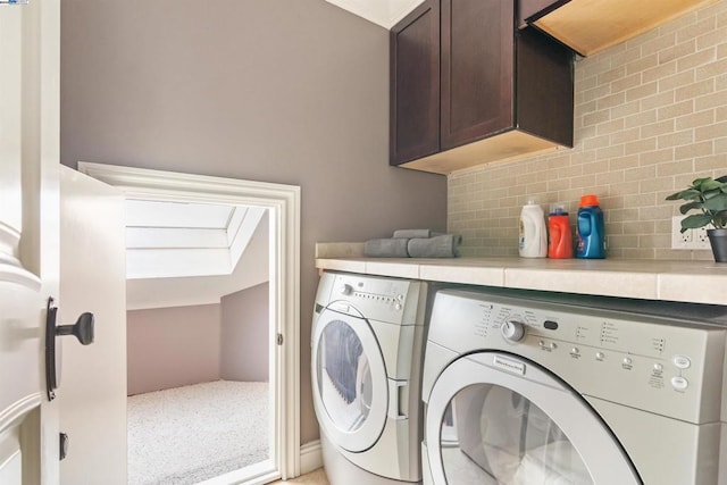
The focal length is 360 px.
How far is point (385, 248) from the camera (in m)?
1.81
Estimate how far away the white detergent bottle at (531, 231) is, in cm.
176.5
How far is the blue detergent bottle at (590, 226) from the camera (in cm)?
159.7
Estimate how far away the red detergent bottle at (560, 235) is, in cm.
169.4
